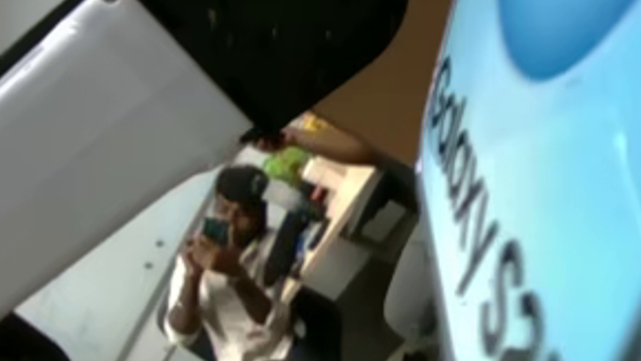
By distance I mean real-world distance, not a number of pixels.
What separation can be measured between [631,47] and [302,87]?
17.6cm

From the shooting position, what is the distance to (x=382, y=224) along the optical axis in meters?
2.39

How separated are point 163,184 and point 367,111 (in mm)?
603

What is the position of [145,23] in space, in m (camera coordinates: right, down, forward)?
(-0.045, -0.041, 0.207)

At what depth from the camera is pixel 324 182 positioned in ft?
8.01

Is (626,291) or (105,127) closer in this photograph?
(626,291)

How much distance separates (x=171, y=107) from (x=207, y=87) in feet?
0.04

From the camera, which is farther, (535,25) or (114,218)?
(114,218)

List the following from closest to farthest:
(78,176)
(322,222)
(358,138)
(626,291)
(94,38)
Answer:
(626,291) → (94,38) → (78,176) → (358,138) → (322,222)

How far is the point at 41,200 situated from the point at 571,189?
0.722 ft

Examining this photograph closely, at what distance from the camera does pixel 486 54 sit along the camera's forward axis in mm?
67

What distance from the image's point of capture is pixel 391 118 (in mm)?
820

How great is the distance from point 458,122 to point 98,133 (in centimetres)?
17.0

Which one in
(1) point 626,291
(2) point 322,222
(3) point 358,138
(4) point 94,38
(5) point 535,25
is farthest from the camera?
(2) point 322,222

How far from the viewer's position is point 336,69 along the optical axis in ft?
0.68

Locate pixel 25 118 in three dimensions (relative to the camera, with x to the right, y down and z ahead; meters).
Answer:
(-0.082, -0.017, 0.224)

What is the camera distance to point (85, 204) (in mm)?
237

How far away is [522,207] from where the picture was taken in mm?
46

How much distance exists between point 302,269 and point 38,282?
213.4 centimetres

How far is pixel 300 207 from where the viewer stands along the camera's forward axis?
2497mm

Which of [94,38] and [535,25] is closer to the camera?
[535,25]

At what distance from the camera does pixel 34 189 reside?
0.23m

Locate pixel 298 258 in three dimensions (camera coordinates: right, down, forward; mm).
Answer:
(-64, 258, 2414)
